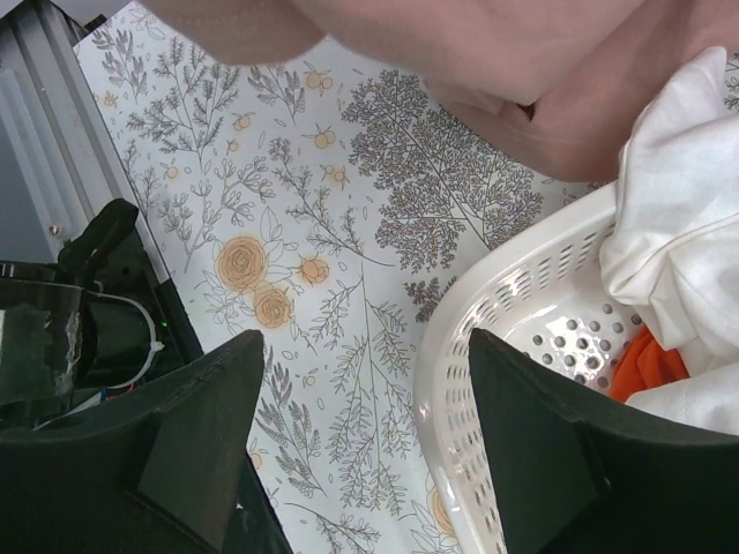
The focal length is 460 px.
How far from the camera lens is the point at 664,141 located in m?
0.179

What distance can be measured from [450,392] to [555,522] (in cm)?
13.7

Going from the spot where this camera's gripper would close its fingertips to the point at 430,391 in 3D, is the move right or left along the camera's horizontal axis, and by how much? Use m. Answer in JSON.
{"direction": "right", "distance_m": 0.027}

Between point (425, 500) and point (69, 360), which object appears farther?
point (425, 500)

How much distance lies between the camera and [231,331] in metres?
0.320

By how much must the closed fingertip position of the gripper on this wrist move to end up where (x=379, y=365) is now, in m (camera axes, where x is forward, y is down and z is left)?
(0.142, 0.034, -0.007)

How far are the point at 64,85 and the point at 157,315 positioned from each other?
0.765ft

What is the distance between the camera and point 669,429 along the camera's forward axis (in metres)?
0.069

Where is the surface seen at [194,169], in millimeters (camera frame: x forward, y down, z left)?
(345, -86, 134)

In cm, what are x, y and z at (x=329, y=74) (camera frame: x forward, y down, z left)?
(32.6, -15.0, 2.9)

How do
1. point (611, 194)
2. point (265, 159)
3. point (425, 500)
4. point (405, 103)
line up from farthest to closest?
point (265, 159), point (405, 103), point (425, 500), point (611, 194)

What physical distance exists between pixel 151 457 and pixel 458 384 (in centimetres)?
18.1

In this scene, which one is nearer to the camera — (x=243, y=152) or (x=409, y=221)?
(x=409, y=221)

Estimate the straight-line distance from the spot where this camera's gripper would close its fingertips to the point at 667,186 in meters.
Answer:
0.136

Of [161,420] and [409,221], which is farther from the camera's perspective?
[409,221]

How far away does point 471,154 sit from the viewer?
0.293 metres

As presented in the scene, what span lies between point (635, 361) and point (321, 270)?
0.634 ft

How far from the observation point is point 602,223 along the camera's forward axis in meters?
0.192

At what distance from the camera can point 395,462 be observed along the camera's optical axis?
0.922 ft

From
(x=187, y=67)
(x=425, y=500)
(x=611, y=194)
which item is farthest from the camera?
(x=187, y=67)

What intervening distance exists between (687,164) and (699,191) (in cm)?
1.3

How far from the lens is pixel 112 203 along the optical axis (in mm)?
298

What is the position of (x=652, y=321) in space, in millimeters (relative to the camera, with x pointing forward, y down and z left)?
(223, 20, -140)

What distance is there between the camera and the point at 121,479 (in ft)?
0.215

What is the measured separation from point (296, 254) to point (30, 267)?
0.492ft

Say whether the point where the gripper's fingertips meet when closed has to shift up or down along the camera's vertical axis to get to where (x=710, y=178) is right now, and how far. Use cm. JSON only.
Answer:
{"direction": "up", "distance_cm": 6.0}

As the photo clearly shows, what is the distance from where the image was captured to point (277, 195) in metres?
0.324
